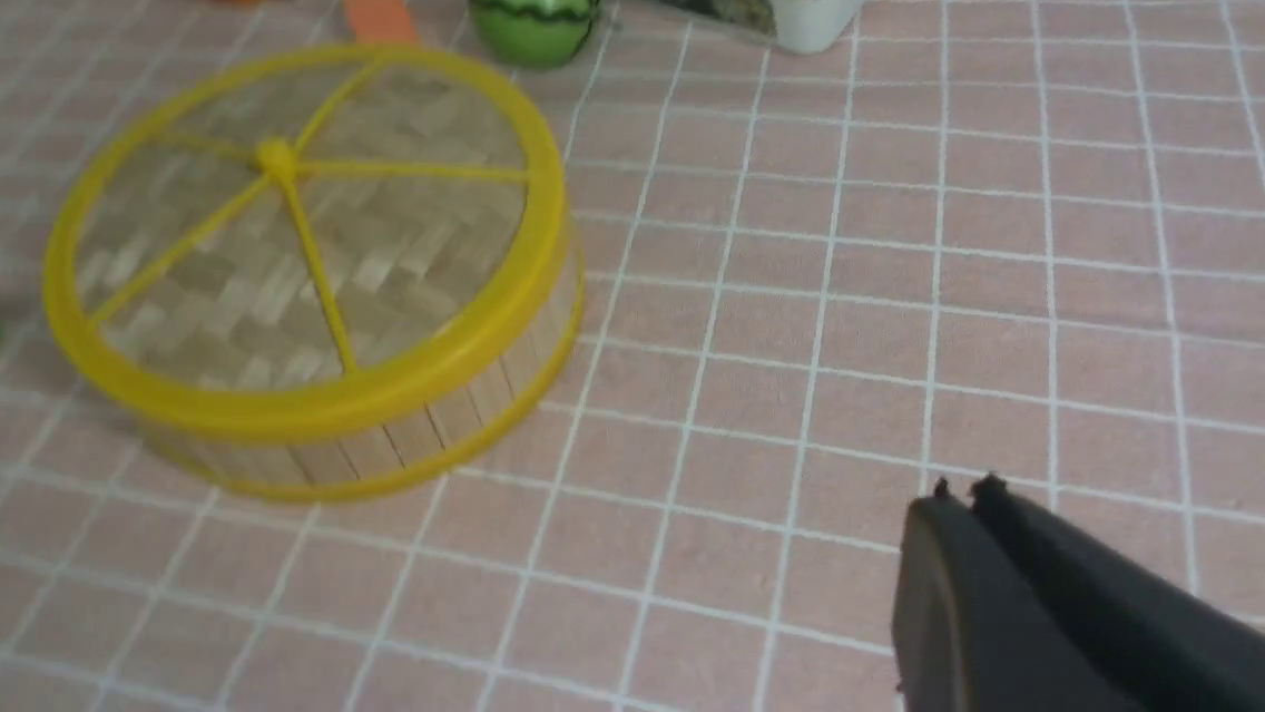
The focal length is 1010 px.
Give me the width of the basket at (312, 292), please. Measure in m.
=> Approximately 0.215 m.
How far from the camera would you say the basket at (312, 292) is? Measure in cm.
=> It's roughly 39.7 cm from the lens.
